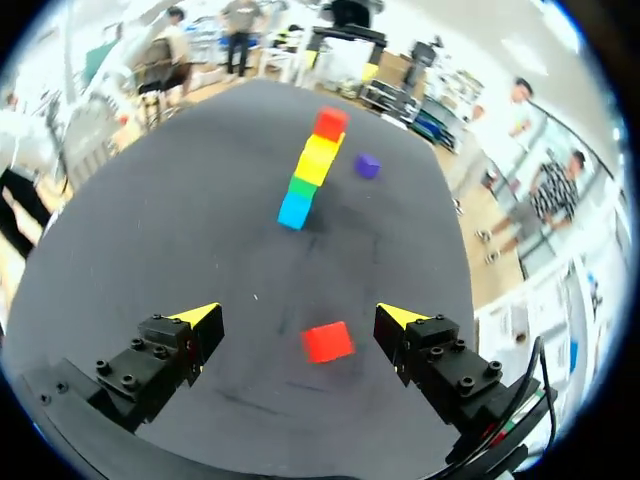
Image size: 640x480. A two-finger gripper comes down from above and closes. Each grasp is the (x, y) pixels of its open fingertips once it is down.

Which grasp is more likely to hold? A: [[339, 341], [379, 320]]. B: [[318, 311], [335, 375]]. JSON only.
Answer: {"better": "B", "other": "finger_hits_object"}

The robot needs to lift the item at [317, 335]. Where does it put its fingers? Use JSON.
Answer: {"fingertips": [[324, 382], [326, 306]]}

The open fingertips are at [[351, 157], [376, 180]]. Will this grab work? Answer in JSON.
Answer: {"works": true}

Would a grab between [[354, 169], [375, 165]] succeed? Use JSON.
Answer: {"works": true}

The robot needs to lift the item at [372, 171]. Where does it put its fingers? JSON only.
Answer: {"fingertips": [[356, 156], [382, 181]]}

